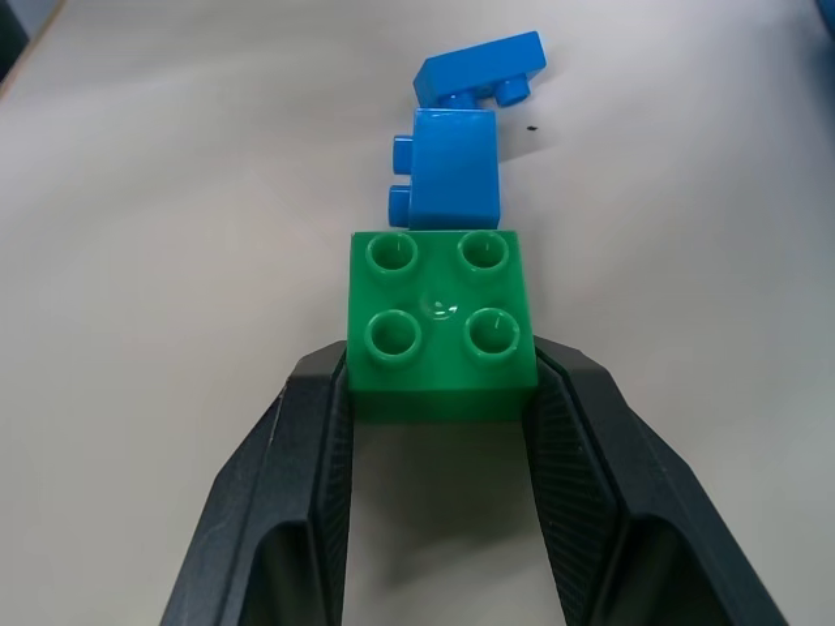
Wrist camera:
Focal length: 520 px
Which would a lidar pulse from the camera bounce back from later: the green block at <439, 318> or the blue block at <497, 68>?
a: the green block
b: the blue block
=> b: the blue block
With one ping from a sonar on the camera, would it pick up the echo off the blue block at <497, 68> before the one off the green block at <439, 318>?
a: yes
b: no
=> b: no
